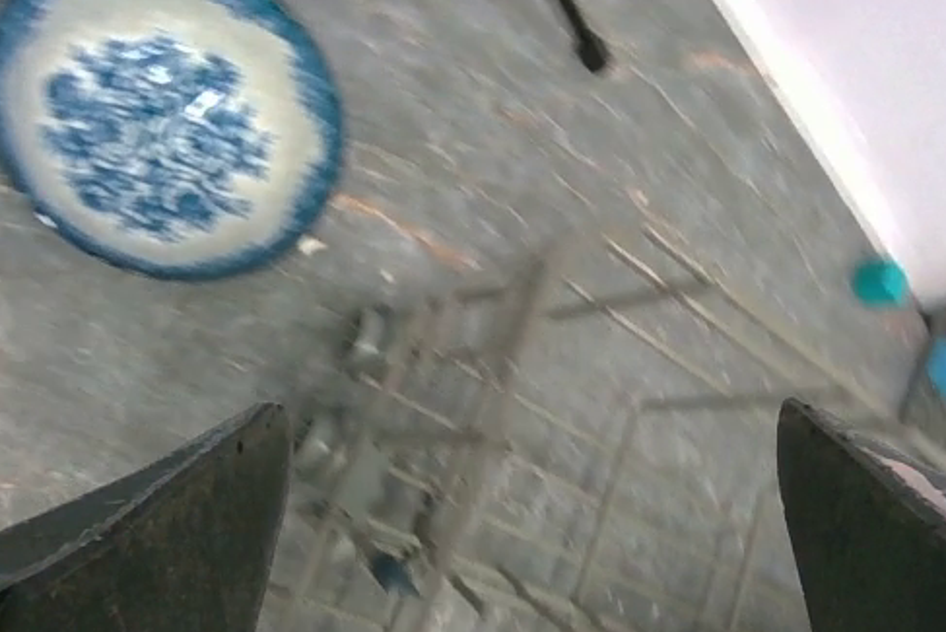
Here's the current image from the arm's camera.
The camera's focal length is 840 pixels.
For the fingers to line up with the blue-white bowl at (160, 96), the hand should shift 5.7 in left.
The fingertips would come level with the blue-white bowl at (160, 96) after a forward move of 7.6 in.
